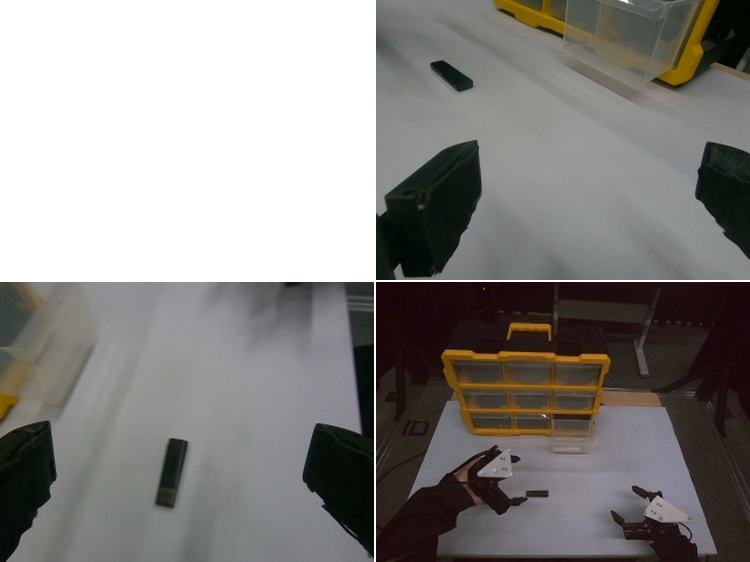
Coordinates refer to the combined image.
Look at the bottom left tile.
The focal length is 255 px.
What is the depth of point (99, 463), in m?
0.24
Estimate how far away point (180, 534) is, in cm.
20.4
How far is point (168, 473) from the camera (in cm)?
22.1
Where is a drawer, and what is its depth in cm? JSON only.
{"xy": [24, 346], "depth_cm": 19.6}
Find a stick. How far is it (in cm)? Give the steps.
Location: (172, 472)
Endpoints: (164, 506), (178, 439)
Size in pixels = sqrt((178 - 164)**2 + (506 - 439)**2) = 68 px
Real size ~ 6.1 cm
Depth = focal length * real size / size in pixels = 255 * 6.1 / 68 = 22.9 cm
